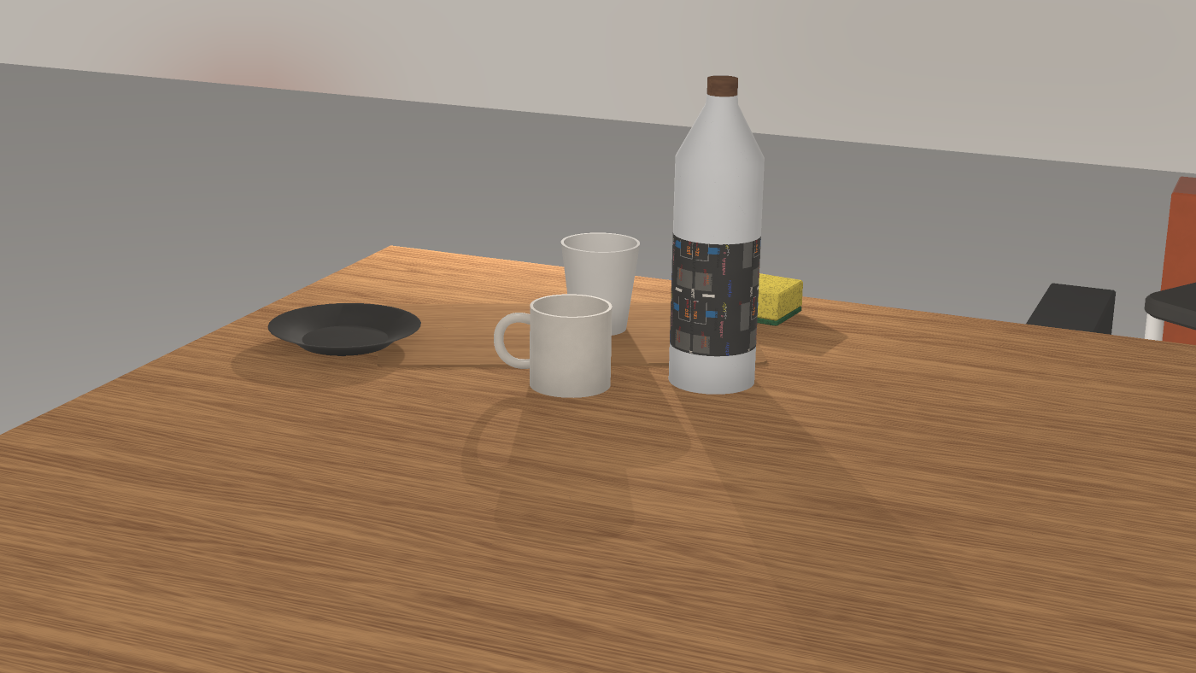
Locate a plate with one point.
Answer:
(344,328)

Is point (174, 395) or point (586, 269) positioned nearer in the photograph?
point (174, 395)

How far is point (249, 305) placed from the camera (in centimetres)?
448.5

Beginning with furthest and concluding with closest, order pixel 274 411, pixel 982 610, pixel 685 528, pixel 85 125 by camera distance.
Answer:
pixel 85 125, pixel 274 411, pixel 685 528, pixel 982 610

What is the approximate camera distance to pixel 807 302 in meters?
2.171

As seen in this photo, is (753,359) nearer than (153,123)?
Yes

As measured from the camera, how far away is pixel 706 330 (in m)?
1.835

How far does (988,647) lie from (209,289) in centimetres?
352.5

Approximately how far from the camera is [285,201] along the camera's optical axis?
552.2 centimetres

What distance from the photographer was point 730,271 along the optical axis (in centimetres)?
181.7

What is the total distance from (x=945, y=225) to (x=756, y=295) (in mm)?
3630

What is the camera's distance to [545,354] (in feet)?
6.009

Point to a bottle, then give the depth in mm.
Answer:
(716,248), 1809 mm

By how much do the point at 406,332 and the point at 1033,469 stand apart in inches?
26.84

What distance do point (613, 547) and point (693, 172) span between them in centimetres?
45.4

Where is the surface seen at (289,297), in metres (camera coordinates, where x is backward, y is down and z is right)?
(-2.154, -0.045, -0.360)

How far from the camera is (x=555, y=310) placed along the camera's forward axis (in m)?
1.888

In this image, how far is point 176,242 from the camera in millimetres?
5035

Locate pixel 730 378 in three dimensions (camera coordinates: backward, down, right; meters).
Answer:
(-1.852, 0.042, 0.133)
